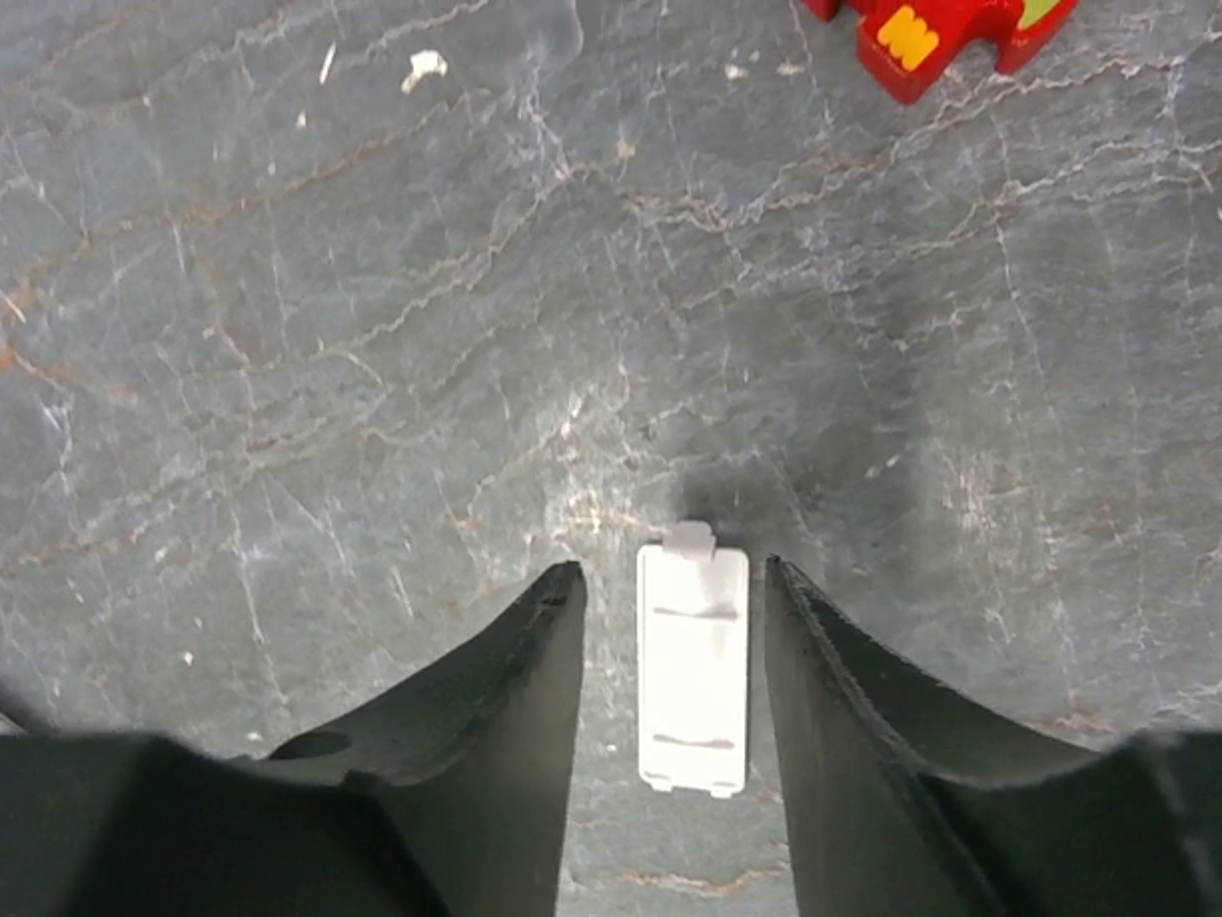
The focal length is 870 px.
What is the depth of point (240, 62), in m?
0.19
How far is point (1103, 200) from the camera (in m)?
0.16
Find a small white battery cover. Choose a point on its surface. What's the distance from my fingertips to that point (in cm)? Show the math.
Where the fingertips would meet: pixel (672, 581), depth ≈ 14.9 cm
Small white battery cover: pixel (693, 578), depth ≈ 18.5 cm
Forward = object depth - fingertip depth = 18.5 - 14.9 = 3.6 cm
Right of the fingertips ≈ 0.4 cm
Down from the fingertips ≈ 0.3 cm
Distance = sqrt(forward^2 + right^2 + down^2) = sqrt(3.6^2 + 0.4^2 + 0.3^2) = 3.6 cm
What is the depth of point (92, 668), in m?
0.23
